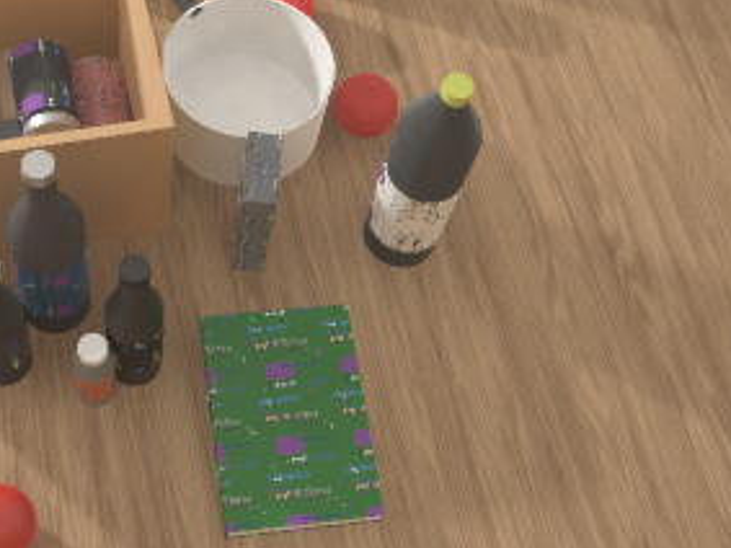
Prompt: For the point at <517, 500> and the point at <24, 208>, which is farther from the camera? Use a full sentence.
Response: Of the point at <517, 500> and the point at <24, 208>, the one with the larger depth is the point at <517, 500>.

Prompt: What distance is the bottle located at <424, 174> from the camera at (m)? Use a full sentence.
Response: The photo places the bottle located at <424, 174> at a depth of 1.30 m.

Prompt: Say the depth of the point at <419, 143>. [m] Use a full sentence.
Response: The camera is separated from the point at <419, 143> by 1.27 m.

